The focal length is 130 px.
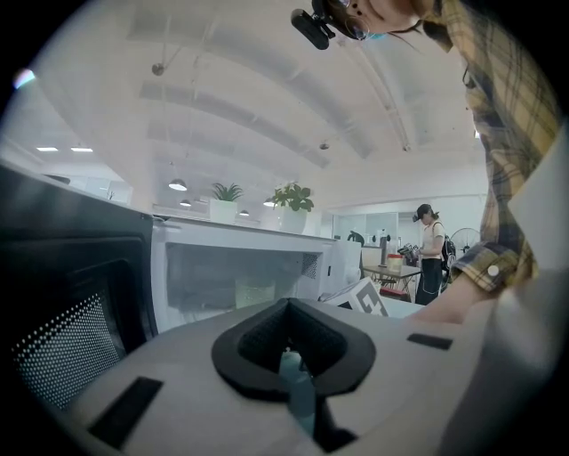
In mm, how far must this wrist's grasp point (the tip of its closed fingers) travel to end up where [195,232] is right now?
135

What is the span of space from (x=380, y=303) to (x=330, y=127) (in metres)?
3.545

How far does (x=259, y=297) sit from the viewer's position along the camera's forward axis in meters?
0.220

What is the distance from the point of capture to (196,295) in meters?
0.323

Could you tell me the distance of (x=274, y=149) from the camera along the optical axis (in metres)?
3.524

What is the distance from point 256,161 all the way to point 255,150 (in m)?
0.431

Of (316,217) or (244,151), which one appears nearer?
(244,151)

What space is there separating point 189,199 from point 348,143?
6.052 m

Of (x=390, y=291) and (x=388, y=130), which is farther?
(x=388, y=130)

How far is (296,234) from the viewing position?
0.239 m

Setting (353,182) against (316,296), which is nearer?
(316,296)

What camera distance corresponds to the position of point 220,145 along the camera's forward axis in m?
3.270

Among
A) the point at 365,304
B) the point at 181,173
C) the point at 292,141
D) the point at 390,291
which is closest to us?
the point at 365,304

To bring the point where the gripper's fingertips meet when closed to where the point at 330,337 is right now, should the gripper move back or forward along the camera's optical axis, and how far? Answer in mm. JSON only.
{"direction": "back", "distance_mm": 53}

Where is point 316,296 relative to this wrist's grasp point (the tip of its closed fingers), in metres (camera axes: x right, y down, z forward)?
(0.060, 0.099, 0.173)

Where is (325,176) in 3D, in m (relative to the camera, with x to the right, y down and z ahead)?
(1.342, -1.776, 4.265)

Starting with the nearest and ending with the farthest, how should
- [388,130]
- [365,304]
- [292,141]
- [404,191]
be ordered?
1. [365,304]
2. [388,130]
3. [404,191]
4. [292,141]

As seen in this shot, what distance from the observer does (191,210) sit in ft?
16.345

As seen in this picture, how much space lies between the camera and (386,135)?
7.386 ft

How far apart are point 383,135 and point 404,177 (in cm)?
111.2

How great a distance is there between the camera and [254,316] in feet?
0.243

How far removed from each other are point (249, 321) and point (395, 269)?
1.790 m

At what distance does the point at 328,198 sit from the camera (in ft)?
13.877

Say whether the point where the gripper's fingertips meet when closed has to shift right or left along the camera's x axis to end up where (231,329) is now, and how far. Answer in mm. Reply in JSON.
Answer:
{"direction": "left", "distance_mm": 36}

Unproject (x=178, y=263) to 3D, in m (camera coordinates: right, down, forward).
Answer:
(-0.295, 0.093, 0.304)

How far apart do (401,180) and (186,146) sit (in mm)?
5855

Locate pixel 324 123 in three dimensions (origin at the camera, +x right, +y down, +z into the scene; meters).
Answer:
(0.864, -2.360, 2.472)
